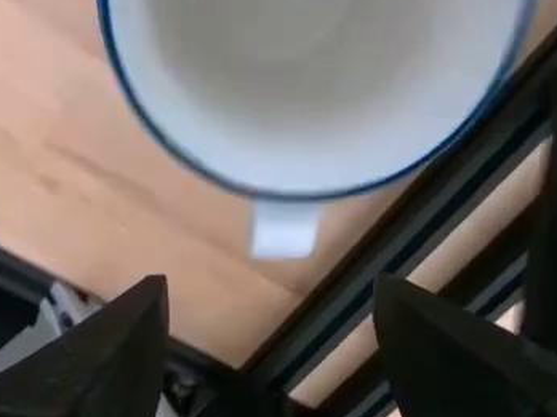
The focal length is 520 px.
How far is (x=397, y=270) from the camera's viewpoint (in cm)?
24.5

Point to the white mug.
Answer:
[312,50]

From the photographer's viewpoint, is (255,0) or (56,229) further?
(56,229)

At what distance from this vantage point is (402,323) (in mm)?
94

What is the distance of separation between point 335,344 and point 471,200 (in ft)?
0.30

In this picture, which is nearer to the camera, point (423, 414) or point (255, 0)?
point (423, 414)

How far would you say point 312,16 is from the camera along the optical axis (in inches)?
7.62

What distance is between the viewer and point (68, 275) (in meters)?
0.24

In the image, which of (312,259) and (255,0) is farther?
(312,259)

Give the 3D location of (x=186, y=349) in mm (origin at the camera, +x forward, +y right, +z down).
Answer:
(265, -48, 73)

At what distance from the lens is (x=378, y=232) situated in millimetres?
245

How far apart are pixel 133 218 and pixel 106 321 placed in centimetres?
15.8

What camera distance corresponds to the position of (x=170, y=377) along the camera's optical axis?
0.26m

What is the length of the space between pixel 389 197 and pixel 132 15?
166 mm

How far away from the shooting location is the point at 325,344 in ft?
0.83

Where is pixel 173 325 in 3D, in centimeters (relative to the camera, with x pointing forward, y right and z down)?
(25.9, -5.4, 5.9)

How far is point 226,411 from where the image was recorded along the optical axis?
0.852 ft

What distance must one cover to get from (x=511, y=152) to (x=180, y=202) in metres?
0.14
